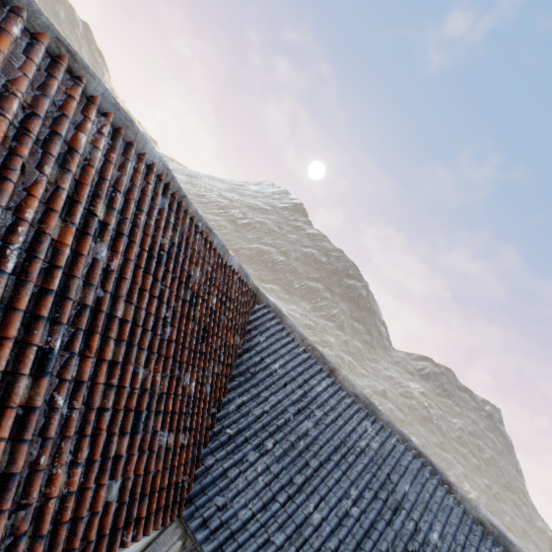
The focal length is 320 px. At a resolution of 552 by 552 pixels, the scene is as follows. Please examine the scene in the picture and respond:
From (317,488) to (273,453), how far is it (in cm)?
90

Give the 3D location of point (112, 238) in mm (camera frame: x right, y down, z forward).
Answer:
(-1707, -388, 3405)

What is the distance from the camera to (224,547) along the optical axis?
412 cm

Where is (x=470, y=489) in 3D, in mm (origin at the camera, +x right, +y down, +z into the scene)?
(38344, 42081, 58642)

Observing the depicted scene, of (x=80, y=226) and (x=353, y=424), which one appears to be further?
(x=353, y=424)

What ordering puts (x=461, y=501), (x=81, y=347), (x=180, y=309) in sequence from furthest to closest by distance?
1. (x=461, y=501)
2. (x=180, y=309)
3. (x=81, y=347)

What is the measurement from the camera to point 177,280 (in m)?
4.59

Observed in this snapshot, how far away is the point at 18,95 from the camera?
2.52 meters

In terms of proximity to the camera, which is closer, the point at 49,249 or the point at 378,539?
the point at 49,249

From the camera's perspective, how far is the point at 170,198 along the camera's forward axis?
4.50 metres

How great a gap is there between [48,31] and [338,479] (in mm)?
6679

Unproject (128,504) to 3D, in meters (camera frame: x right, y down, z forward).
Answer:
(-1.58, 2.46, 3.34)

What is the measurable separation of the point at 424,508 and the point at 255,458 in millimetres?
3037

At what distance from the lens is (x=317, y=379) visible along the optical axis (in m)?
6.61

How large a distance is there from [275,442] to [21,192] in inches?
195

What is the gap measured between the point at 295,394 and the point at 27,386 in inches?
185

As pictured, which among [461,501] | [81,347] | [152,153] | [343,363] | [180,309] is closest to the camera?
[81,347]

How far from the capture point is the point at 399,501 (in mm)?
5121

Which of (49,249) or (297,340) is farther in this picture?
(297,340)

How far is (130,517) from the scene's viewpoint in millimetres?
3307

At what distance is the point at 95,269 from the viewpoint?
10.2ft

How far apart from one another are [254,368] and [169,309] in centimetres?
286

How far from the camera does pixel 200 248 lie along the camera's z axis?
526 cm
